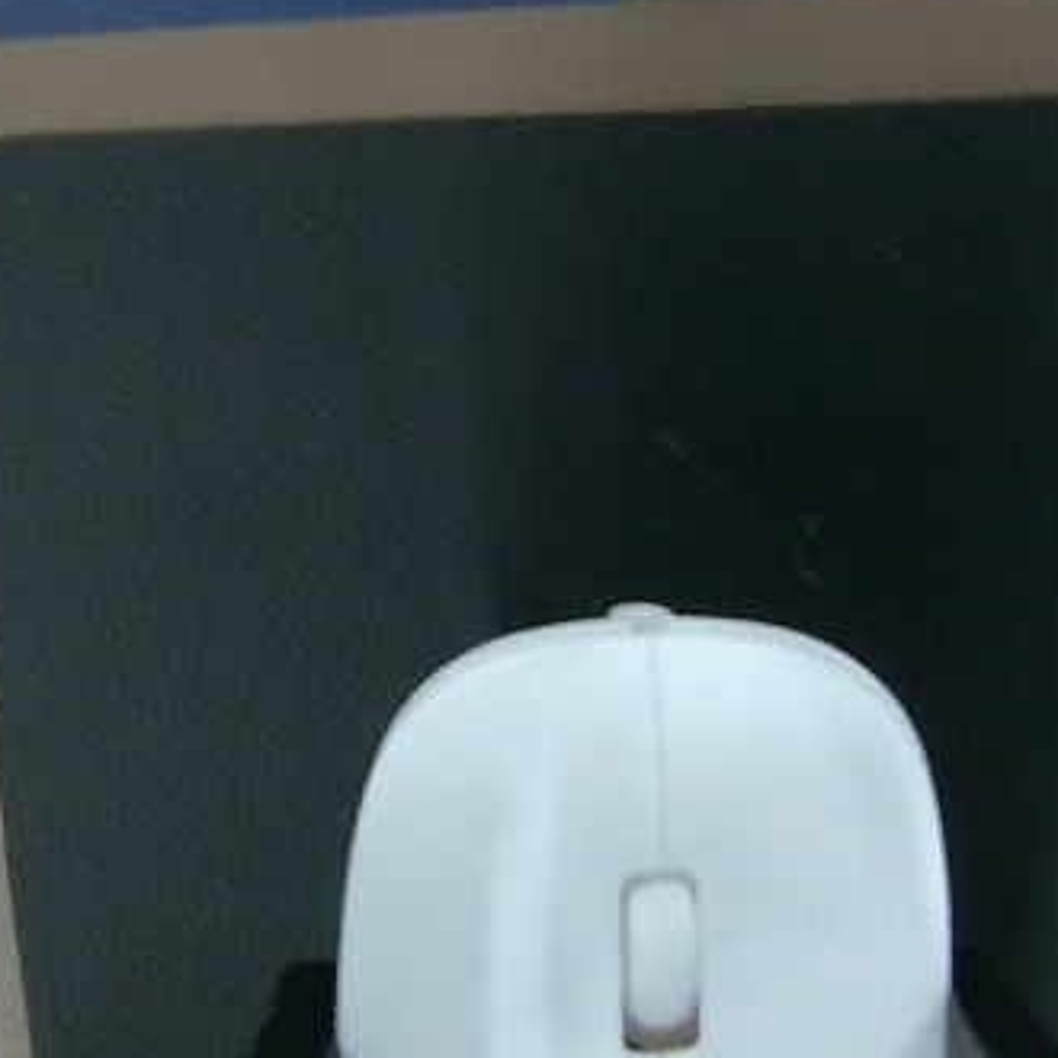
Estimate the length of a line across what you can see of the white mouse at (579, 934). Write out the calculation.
Actual size ≈ 5.9 cm
Endpoints: (344, 934), (947, 934)
Size in the image = 947 - 344 = 603 px
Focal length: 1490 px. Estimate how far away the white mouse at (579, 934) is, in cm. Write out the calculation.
Distance from the camera = focal length × actual size / size in the image = 1490 × 5.9 / 603 = 14.6 cm
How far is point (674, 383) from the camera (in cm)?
17.7
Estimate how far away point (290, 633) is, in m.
0.181
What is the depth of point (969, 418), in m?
0.180
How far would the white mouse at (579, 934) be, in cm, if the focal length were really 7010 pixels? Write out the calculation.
Distance from the camera = focal length × actual size / size in the image = 7010 × 5.9 / 603 = 68.6 cm
